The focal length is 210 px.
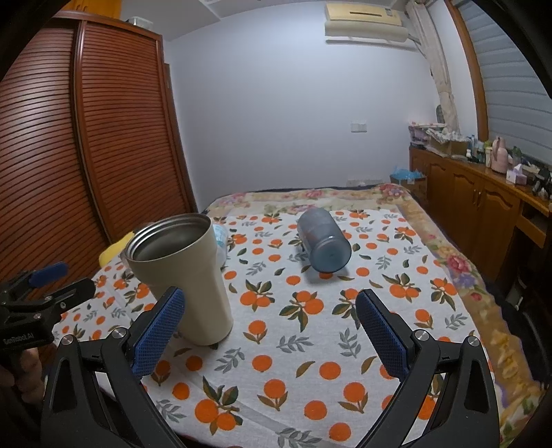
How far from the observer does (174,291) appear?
0.322ft

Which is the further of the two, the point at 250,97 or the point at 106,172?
the point at 250,97

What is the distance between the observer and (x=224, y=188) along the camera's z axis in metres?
2.482

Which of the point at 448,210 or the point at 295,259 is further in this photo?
the point at 448,210

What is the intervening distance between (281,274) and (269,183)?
2.127 metres

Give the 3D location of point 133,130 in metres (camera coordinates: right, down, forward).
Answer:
(-0.758, -0.545, 0.906)

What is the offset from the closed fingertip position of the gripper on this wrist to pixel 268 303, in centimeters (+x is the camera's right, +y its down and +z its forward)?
(-0.3, 6.2, 14.0)

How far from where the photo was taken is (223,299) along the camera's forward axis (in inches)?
8.28

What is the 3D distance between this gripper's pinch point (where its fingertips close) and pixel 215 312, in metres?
0.101

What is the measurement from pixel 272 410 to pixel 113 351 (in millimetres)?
161

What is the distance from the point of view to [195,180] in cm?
249.2

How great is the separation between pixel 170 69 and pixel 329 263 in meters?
2.841

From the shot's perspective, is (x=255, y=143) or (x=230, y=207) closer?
(x=230, y=207)

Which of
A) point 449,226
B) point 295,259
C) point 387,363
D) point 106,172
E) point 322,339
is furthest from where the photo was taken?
point 449,226

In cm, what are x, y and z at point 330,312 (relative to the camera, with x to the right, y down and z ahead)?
(7.4, 10.2, 23.9)

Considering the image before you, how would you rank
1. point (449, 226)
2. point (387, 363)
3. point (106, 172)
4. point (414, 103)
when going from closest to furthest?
1. point (387, 363)
2. point (106, 172)
3. point (449, 226)
4. point (414, 103)

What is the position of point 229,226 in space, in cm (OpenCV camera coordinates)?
(-9.4, -0.4, 49.3)

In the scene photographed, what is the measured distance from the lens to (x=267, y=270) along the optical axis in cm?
33.4

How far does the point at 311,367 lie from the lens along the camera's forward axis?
177 millimetres

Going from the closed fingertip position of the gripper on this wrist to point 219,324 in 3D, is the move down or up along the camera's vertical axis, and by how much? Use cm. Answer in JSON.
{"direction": "down", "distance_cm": 6.6}

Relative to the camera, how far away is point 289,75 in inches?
69.79

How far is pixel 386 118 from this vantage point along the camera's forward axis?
1787 mm

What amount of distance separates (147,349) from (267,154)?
231.8cm

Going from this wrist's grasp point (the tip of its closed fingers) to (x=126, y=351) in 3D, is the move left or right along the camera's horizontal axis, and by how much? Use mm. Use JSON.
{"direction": "left", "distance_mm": 53}

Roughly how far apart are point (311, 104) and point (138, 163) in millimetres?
1730

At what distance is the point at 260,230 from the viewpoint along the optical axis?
461mm

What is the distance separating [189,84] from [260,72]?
861mm
